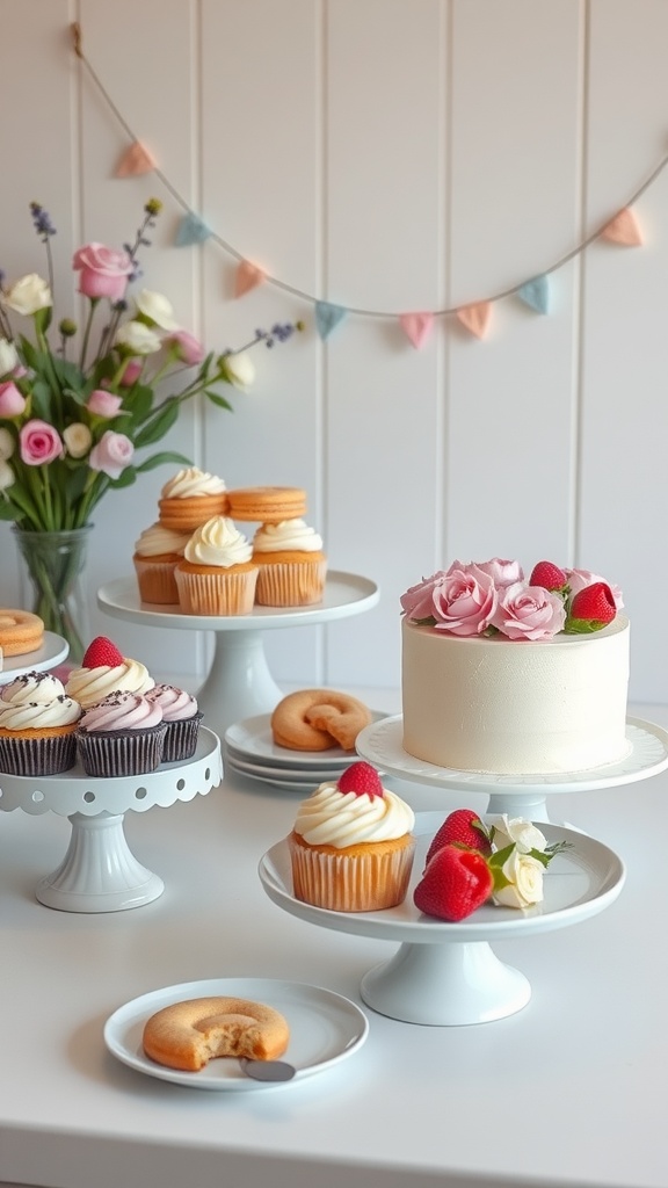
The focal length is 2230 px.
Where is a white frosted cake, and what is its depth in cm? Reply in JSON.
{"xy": [514, 671], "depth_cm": 150.6}
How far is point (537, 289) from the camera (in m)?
2.080
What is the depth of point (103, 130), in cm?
219.8
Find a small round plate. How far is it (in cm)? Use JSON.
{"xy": [295, 999], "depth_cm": 138.5}
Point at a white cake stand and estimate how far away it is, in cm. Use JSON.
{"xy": [463, 948], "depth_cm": 139.1}
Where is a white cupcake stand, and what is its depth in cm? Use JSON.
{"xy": [240, 639], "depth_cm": 202.7}
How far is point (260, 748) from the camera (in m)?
1.863
